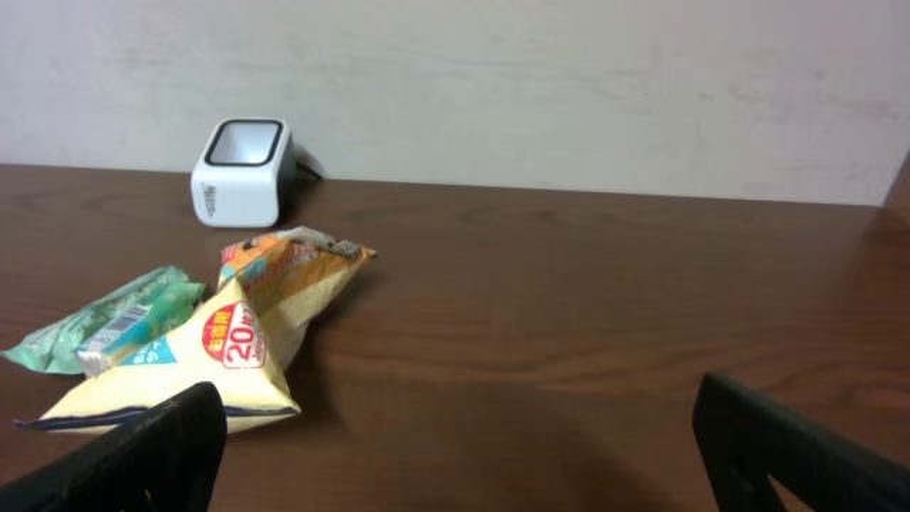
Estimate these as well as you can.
Input: fingertips to the snack bag at (213, 350), forward component along the gripper's pointing direction only?
a. 0.115 meters
b. 0.063 meters
Output: a. 0.115 meters
Input: How far laterally do the gripper fingers have to travel to be aligned with the teal packet at (46, 350)?
a. left: 0.260 meters
b. right: 0.260 meters
Output: a. left: 0.260 meters
Input: tcp to the teal packet at (46, 350) along the approach axis, how far
a. 0.166 meters
b. 0.321 meters
Output: a. 0.166 meters
Input: How far is the snack bag at (213, 350) laterally from where the fingertips are?
a. right: 0.119 meters
b. left: 0.119 meters
Output: b. left: 0.119 meters
